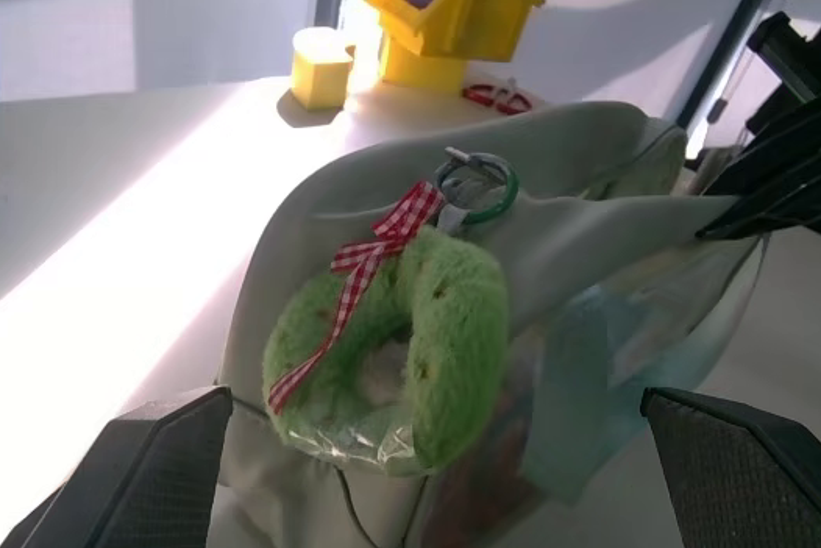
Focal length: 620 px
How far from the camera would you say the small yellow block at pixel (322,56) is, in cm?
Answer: 61.2 centimeters.
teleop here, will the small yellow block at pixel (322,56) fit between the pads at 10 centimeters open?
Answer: Yes.
